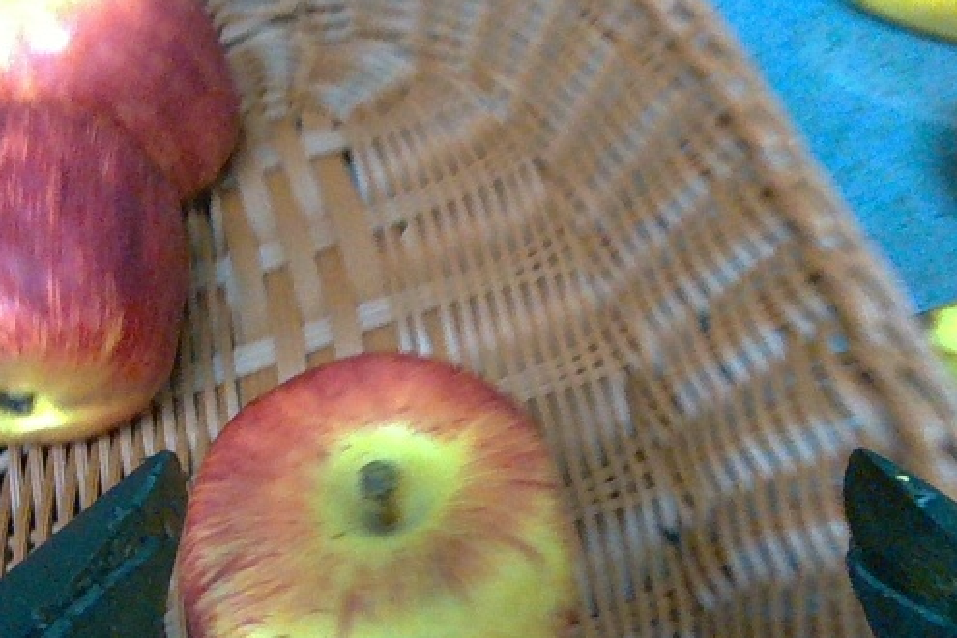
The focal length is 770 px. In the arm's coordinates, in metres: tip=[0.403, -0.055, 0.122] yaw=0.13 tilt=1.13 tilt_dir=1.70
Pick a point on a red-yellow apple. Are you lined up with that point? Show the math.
Red-yellow apple: at (377, 561)
Going straight down, the gripper lands at: (480, 529)
Gap right in the picture ≈ -0.016 m
Gap up in the picture ≈ -0.005 m
Picture right, in the arm's axes = (cos(yaw), sin(yaw)) = (cos(0.13), sin(0.13)) = (0.992, 0.130)
Picture up, in the arm's axes = (-sin(yaw), cos(yaw)) = (-0.130, 0.992)
Move = gap right × picture right + gap up × picture up = -0.016 × (0.992, 0.130) + (-0.005) × (-0.130, 0.992) = (-0.015, -0.007) m
Goal = tip + move = (0.403, -0.055) + (-0.015, -0.007) = (0.388, -0.062) m
Length of the move = √((-0.015)² + (-0.007)²) = 0.017 m
Lined up (within 0.02 m)? 0.017 < 0.02, so yes
